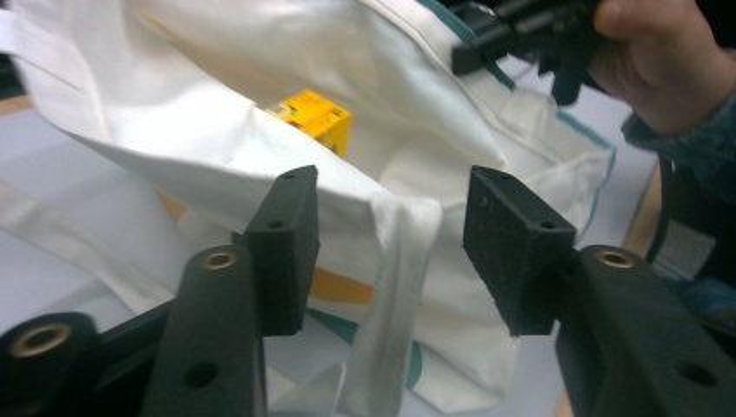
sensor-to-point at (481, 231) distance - 10.1 cm
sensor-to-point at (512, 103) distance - 27.0 cm
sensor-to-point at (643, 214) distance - 41.4 cm
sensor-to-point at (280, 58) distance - 25.7 cm
